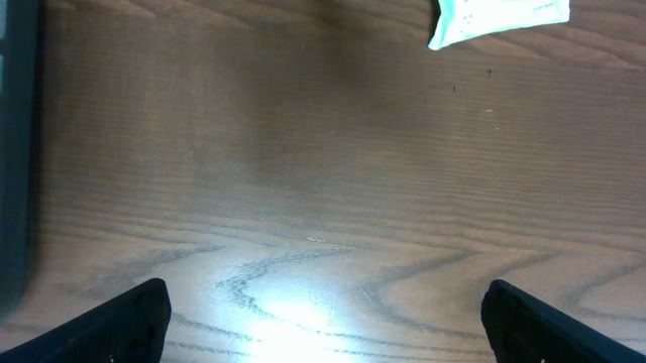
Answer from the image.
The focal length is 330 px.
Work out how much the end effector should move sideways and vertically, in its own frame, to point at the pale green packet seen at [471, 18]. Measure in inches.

The in-plane displacement from the gripper axis to the pale green packet seen at [471, 18] amounts to 5.1 inches to the right and 3.0 inches up.

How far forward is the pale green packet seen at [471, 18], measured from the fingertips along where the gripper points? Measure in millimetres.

Around 254 millimetres to go.

